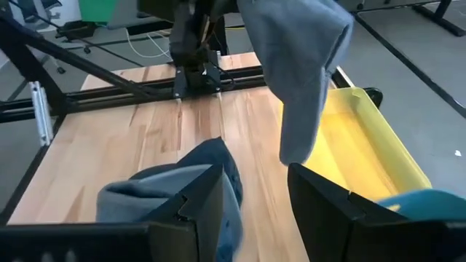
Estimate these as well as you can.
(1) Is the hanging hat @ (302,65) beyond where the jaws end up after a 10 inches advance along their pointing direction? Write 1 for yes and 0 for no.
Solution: 0
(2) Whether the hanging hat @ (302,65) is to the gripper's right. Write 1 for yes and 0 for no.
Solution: 1
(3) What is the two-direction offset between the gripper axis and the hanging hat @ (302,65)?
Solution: right 1.8 inches / up 1.5 inches
